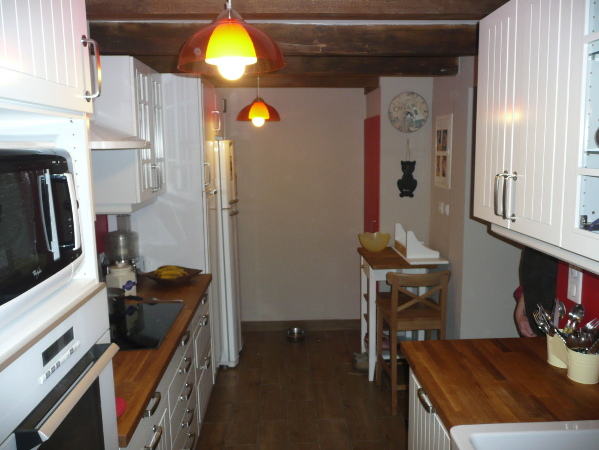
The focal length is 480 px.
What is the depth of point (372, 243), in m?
3.821
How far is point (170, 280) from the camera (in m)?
2.889
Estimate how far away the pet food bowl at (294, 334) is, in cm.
441.5
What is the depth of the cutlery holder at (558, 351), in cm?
183.6
